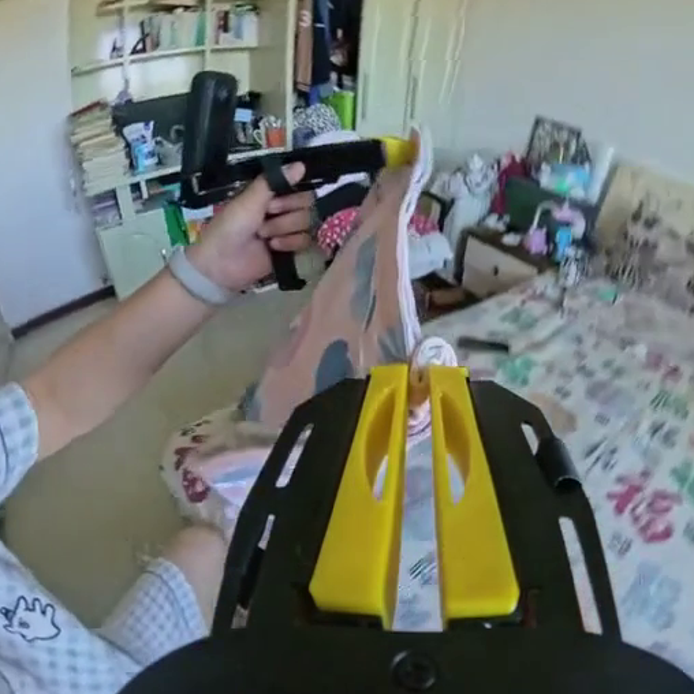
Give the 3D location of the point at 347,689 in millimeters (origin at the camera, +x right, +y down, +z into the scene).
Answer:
(-2, 46, 40)

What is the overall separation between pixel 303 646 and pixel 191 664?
0.73 inches

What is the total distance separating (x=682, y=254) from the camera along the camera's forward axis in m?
1.528

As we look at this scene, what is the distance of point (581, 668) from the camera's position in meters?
0.035

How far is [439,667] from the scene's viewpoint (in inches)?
1.60

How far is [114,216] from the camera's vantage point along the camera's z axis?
7.810ft

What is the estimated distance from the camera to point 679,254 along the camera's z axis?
1.535 m

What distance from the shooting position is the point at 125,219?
92.19 inches

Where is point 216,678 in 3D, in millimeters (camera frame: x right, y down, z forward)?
(-22, 47, 43)

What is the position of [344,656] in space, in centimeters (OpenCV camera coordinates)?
(-0.2, 4.4, 4.4)

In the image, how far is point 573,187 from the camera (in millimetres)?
1980

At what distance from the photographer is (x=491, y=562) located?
0.193 feet

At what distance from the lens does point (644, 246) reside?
166.9 cm
